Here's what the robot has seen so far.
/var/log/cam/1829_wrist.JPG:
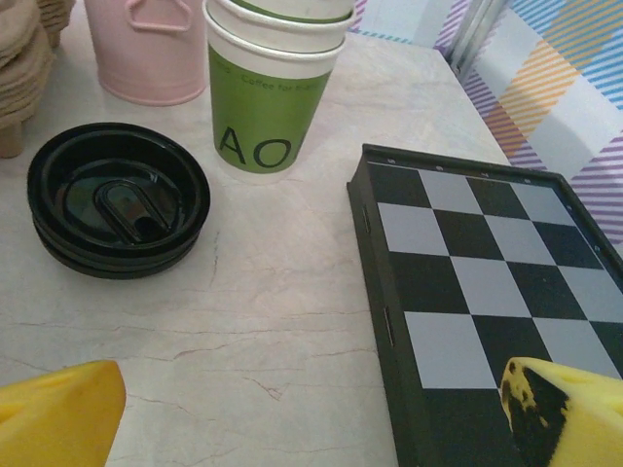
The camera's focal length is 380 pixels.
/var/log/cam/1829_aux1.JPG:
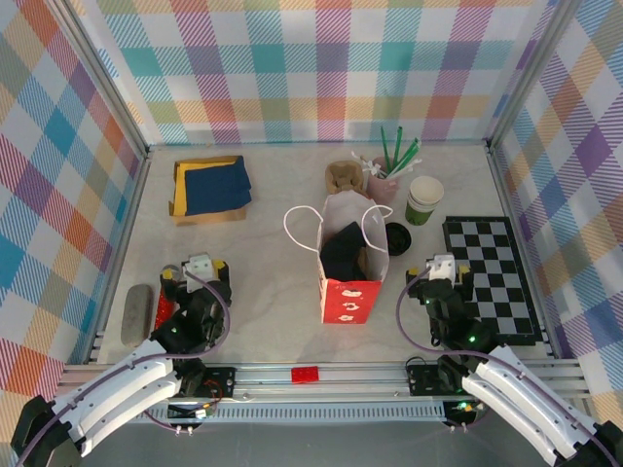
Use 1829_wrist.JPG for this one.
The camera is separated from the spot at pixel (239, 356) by 8 in.
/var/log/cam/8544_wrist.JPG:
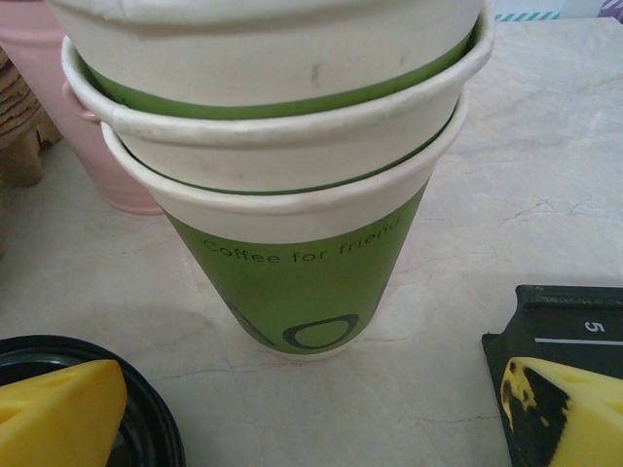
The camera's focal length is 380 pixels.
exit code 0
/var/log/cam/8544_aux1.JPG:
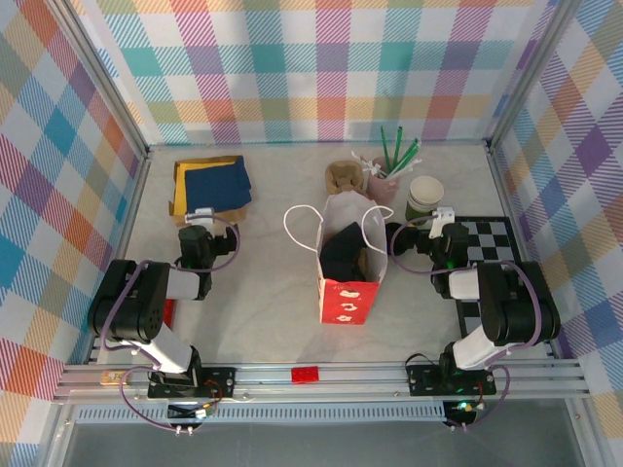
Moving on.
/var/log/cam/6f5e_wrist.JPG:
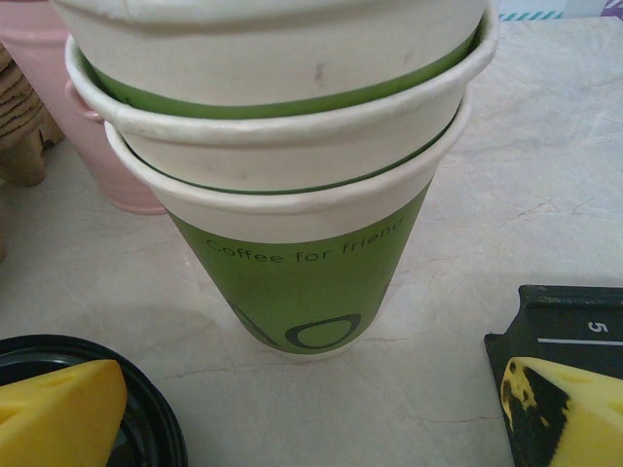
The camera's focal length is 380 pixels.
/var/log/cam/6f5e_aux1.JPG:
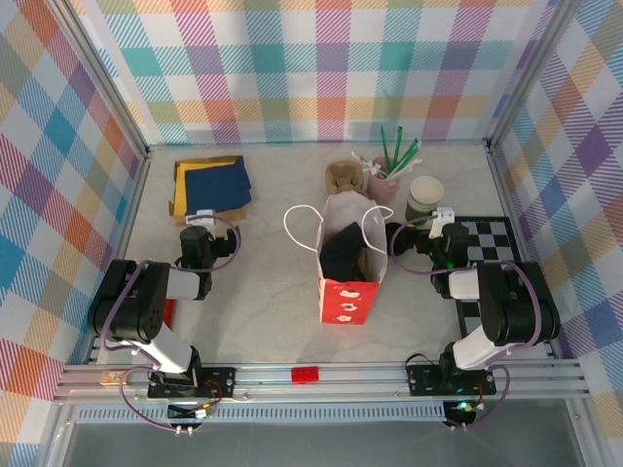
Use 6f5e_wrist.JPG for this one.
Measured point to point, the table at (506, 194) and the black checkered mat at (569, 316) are 4 in apart.
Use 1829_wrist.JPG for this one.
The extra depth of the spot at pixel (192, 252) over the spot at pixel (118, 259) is 2 in.
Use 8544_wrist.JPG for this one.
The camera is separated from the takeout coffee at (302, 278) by 4 in.
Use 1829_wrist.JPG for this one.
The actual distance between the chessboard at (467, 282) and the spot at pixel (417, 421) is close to 3 in.
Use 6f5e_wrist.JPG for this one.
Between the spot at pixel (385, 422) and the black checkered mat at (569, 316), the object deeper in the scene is the spot at pixel (385, 422).
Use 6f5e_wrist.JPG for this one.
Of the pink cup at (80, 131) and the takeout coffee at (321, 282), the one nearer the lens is the takeout coffee.
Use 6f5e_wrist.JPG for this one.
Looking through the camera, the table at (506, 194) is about 8 in away.
